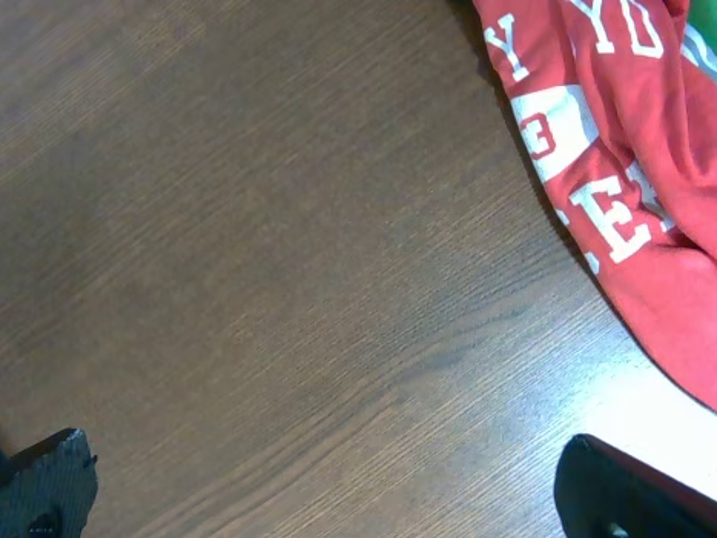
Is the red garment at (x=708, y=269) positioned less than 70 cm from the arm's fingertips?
yes
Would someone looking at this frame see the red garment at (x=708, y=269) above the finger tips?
yes
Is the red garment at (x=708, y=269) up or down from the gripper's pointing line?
down
